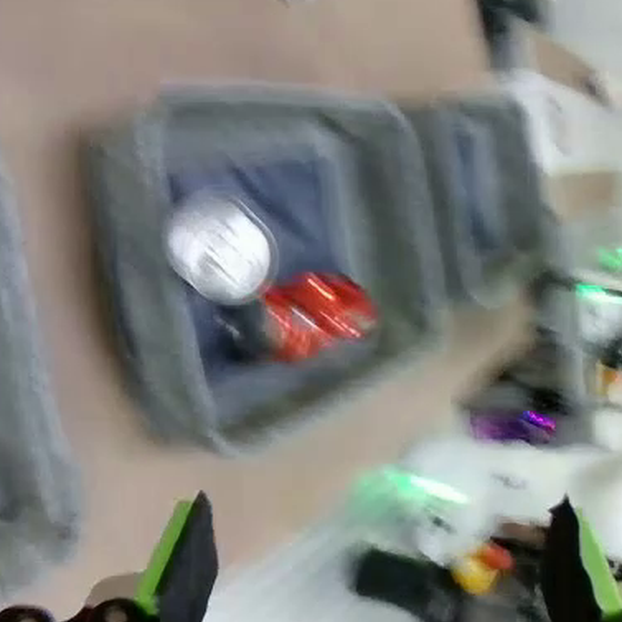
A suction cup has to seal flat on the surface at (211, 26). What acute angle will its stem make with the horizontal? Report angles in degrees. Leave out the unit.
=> 90
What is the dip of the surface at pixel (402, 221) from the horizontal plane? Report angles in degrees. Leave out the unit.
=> 87
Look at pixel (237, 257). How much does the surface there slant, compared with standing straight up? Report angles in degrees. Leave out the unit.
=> 66
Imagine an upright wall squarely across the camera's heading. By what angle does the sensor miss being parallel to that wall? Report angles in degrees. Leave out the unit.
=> 41
